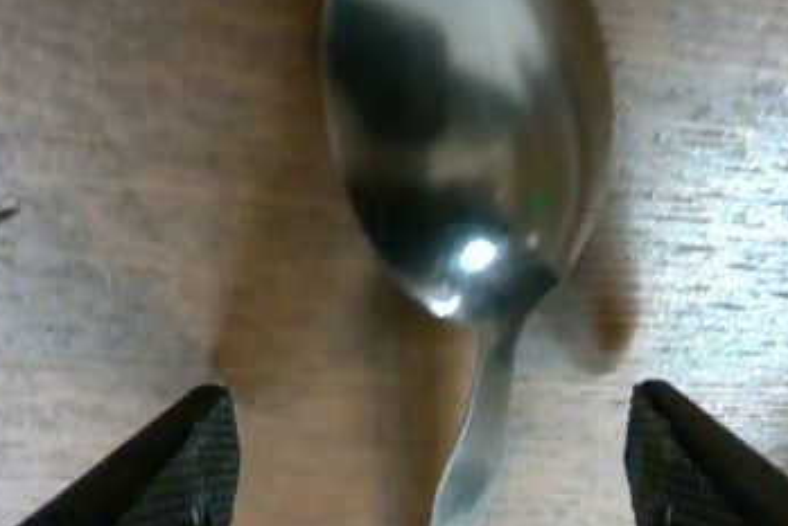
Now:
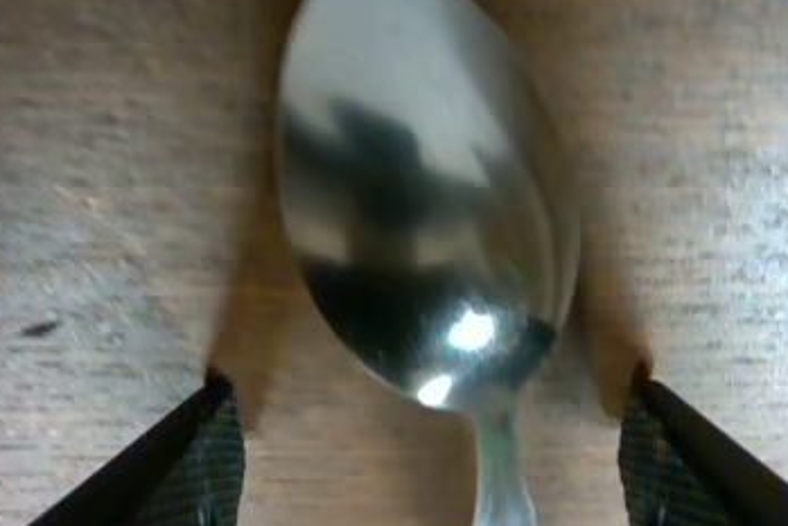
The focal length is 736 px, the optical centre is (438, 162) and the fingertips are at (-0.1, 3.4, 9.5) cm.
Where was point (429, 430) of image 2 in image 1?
[405, 357]
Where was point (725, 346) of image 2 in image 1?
[712, 290]
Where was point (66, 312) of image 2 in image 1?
[26, 200]
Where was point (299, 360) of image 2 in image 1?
[279, 273]
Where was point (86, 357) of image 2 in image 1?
[43, 253]
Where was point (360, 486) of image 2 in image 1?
[322, 412]
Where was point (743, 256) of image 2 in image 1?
[748, 199]
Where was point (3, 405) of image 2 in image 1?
out of view
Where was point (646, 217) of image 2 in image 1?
[663, 150]
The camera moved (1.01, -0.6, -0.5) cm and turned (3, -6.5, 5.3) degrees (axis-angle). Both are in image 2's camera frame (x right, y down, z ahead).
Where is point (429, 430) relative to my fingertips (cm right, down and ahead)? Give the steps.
In image 1: (405, 357)
Lens distortion: small
Without the rotation = (405, 357) rotated by (-3, 6.5, -5.3) degrees = (509, 398)
Parallax in x = 509 - 429 = 80 px
Pixels from centre = 509 - 438 = 71 px
Depth = (focal length * move right - pixels from centre * move ahead) / parallax = (736 * 1.01 - 71 * (-0.5)) / 80 = (743.36 - (-35.5)) / 80 = 778.86 / 80 = 9.7 cm
Right of the camera = (x - centre x) * depth / focal length = (429 - 438) * 9.7 / 736 = -0.1 cm
Down from the camera = (y - centre y) * depth / focal length = (430 - 162) * 9.7 / 736 = 3.5 cm
From the fingertips = (right, down, depth) - fingertips = (-0.1, 3.5, 9.7) - (-0.1, 3.4, 9.5) = (0.0, 0.1, 0.2) cm
Between the fingers? yes
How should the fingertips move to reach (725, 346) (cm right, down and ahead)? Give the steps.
In image 1: (712, 290)
Lens distortion: small
Without the rotation = (712, 290) rotated by (-3, 6.5, -5.3) degrees = (828, 306)
Parallax in x = 828 - 725 = 103 px
Pixels from centre = 828 - 438 = 390 px
Depth = (focal length * move right - pixels from centre * move ahead) / parallax = (736 * 1.01 - 390 * (-0.5)) / 103 = (743.36 - (-195)) / 103 = 938.36 / 103 = 9.1 cm
Right of the camera = (x - centre x) * depth / focal length = (725 - 438) * 9.1 / 736 = 3.5 cm
Down from the camera = (y - centre y) * depth / focal length = (346 - 162) * 9.1 / 736 = 2.3 cm
From the fingertips = (right, down, depth) - fingertips = (3.5, 2.3, 9.1) - (-0.1, 3.4, 9.5) = (3.6, -1.1, -0.4) cm
Between the fingers? maybe
